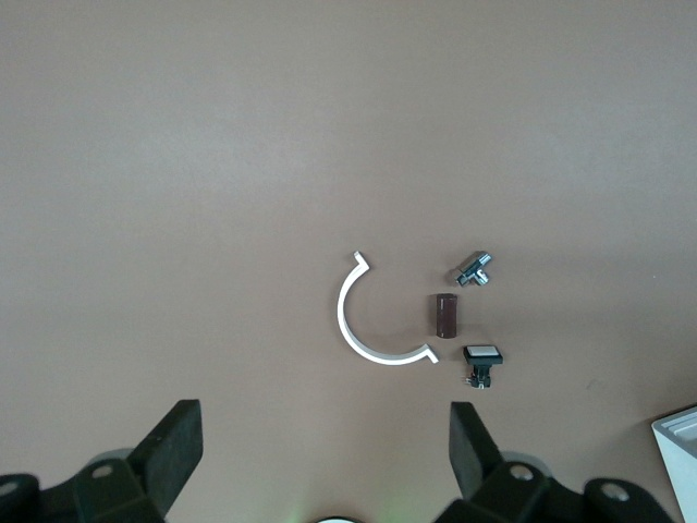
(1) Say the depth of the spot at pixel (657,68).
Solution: 22.3 inches from the camera.
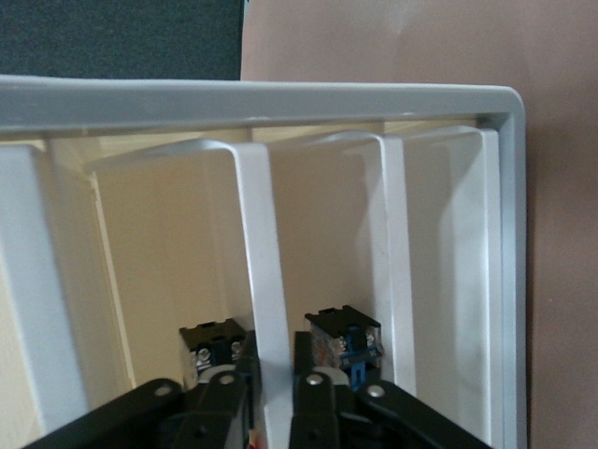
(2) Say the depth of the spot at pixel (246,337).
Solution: 6.1 inches from the camera.
